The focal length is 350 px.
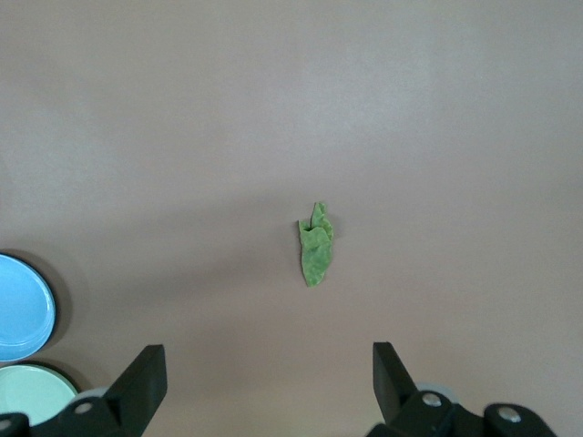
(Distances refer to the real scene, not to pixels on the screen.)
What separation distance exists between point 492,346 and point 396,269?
0.237 m

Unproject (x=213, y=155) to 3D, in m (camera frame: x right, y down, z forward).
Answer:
(-0.129, -0.105, 0.569)

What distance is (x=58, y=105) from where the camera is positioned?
0.554 meters

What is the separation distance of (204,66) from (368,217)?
13.96 inches

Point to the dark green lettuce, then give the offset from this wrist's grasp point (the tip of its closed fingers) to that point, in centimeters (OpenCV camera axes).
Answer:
(316, 246), offset (4.9, -1.7, 41.8)

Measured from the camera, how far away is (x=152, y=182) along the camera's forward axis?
1.894 feet

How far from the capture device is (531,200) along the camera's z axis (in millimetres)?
583

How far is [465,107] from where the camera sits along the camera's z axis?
55.4cm

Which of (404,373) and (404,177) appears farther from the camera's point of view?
(404,177)

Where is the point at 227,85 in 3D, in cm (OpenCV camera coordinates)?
(-10.3, -21.0, 54.7)

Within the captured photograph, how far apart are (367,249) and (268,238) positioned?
0.170 metres

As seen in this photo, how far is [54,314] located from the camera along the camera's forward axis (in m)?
0.596

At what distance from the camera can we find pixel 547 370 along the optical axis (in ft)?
2.119

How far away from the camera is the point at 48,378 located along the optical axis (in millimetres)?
633

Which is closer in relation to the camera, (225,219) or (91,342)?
(225,219)

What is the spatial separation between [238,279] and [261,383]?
207mm

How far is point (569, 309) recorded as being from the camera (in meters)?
0.621
